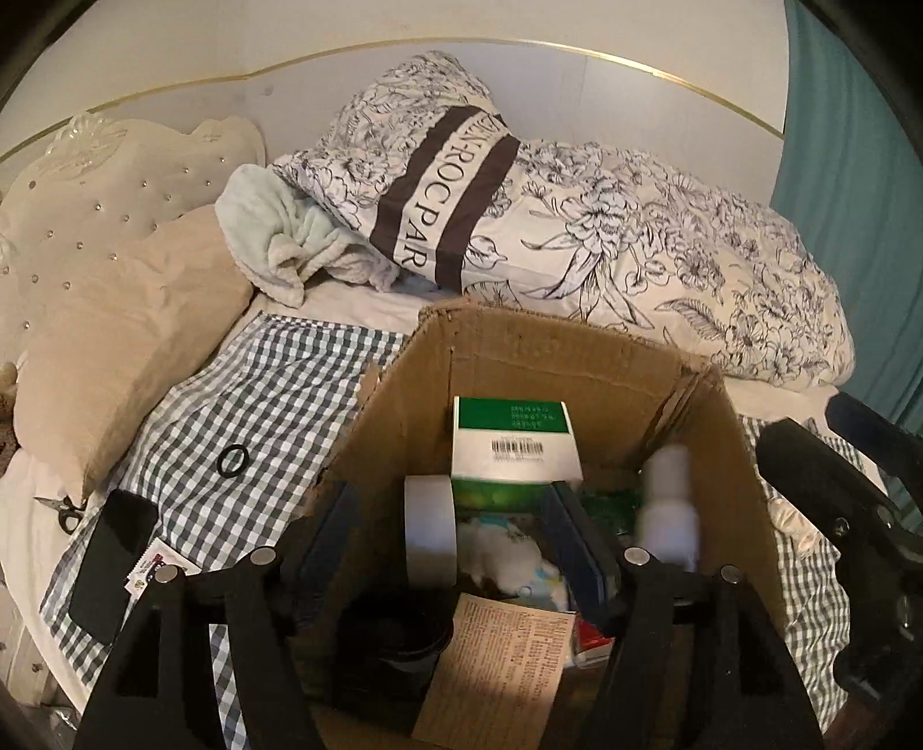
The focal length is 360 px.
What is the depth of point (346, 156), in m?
0.454
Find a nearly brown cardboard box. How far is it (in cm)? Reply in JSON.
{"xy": [633, 394], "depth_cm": 25.9}
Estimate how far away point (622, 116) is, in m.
0.744
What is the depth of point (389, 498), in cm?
21.5
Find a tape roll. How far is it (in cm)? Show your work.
Position in the image: (427, 503)
Edges: (404, 533), (455, 531)
Size in the image = sqrt((455 - 404)**2 + (533 - 531)**2) = 51 px
Physical size ~ 3.0 cm
Distance from the camera = focal length * physical size / size in the image = 360 * 3.0 / 51 = 21.2 cm
